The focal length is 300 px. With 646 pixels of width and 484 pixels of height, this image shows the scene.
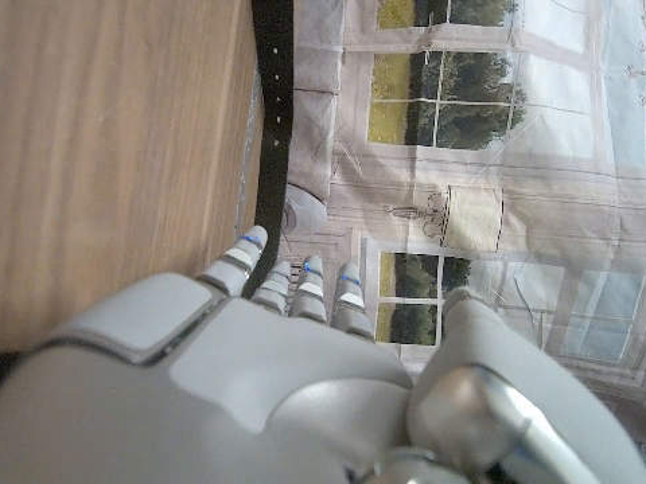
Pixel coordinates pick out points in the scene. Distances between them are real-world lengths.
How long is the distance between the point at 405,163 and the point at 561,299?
1.317 ft

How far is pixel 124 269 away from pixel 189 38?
0.357 ft

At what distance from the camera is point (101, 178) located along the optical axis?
0.103 m

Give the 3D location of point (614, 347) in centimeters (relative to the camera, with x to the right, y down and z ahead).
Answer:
(58.5, 19.6, 58.8)

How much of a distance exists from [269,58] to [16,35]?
0.251 meters

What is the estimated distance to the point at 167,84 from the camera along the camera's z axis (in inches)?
5.39

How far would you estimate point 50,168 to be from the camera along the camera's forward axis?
0.083 m

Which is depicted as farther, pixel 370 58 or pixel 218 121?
pixel 370 58

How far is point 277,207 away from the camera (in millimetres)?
362

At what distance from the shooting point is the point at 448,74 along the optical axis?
1.811 feet

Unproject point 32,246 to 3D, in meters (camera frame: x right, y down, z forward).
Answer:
(-0.077, 0.001, 0.080)

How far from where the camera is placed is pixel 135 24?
0.111 m

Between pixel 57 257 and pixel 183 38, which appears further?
pixel 183 38

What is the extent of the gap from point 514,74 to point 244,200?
54.0 cm

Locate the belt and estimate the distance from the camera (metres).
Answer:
(273, 109), 0.340 metres

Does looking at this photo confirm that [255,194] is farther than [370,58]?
No

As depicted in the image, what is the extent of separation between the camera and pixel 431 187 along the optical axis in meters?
0.566

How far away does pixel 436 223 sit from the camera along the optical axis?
0.582m
